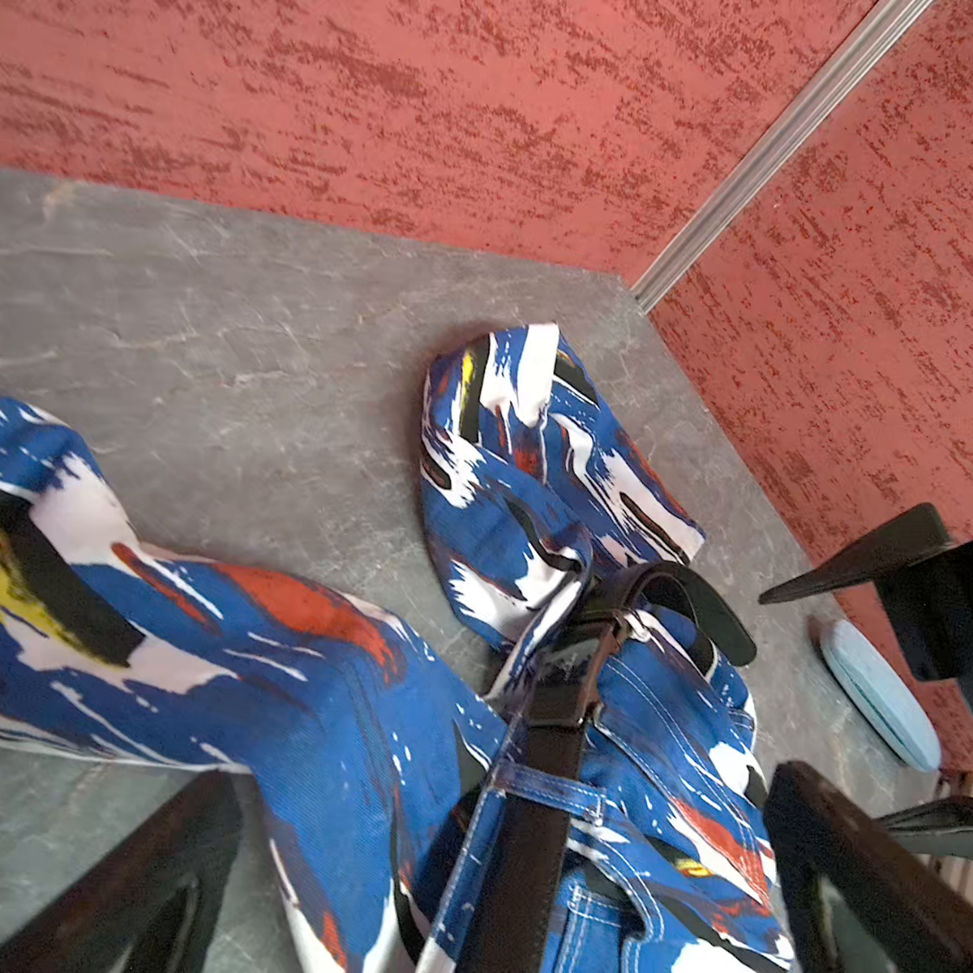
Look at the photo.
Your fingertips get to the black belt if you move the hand 0.001 metres right, 0.180 metres down and 0.063 metres forward.
